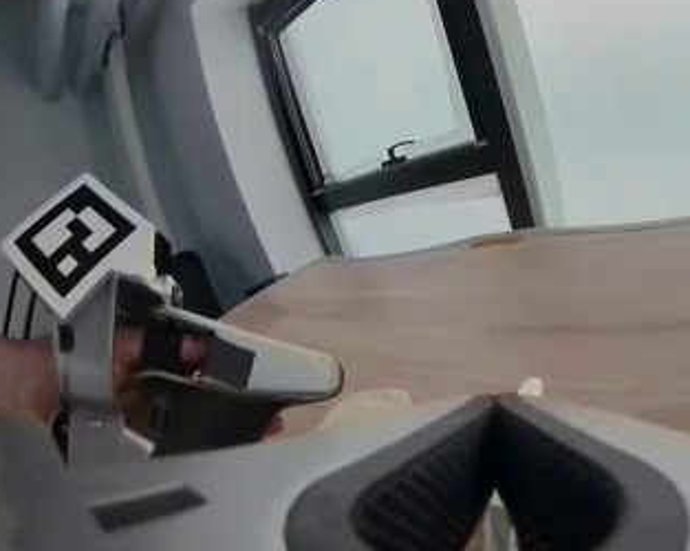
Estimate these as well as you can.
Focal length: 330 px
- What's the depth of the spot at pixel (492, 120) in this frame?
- I'd say 75.3 cm.
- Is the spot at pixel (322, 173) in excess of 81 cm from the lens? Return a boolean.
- True
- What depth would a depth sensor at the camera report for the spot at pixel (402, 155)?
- Maybe 113.8 cm.
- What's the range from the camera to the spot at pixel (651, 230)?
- 35.6 cm, roughly.
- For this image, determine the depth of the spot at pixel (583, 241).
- 43.9 cm.
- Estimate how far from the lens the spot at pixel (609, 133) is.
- Close to 62.1 cm.
